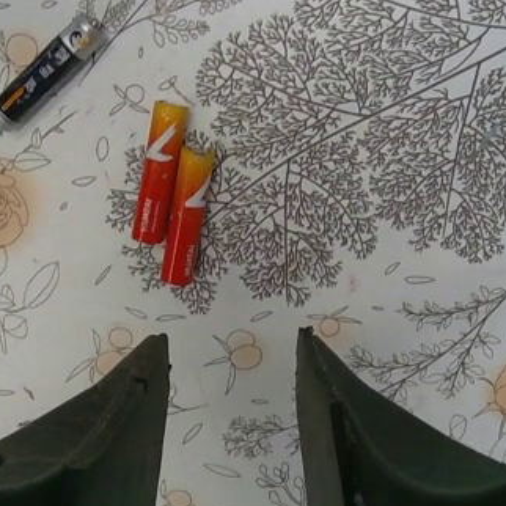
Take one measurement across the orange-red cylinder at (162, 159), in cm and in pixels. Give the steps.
Physical size ≈ 4.3 cm
Opposite edges: (148, 243), (172, 103)
Size in pixels = √((172 − 148)² + (243 − 103)²) = 142 px
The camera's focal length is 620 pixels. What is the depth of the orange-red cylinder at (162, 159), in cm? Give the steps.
Depth = focal length × physical size / size in pixels = 620 × 4.3 / 142 = 18.8 cm
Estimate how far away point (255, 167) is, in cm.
19.2
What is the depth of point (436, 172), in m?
0.188
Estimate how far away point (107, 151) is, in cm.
19.4
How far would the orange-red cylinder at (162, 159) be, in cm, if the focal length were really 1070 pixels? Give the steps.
Depth = focal length × physical size / size in pixels = 1070 × 4.3 / 142 = 32.4 cm
